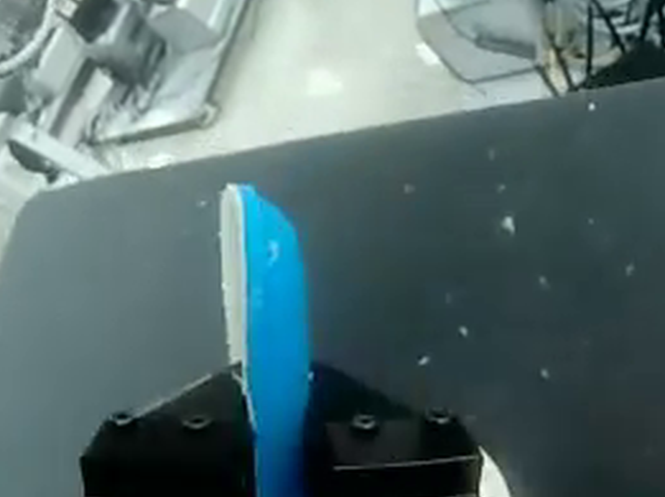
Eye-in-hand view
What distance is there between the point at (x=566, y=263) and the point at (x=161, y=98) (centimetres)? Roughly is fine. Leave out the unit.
195
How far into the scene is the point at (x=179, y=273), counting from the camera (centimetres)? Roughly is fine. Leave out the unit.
32
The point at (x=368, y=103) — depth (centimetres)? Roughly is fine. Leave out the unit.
134
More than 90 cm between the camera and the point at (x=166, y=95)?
yes
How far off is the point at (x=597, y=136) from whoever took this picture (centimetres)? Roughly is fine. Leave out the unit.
19
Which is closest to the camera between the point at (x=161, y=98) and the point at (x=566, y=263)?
point at (x=566, y=263)
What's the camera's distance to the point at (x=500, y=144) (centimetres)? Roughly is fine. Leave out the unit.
22
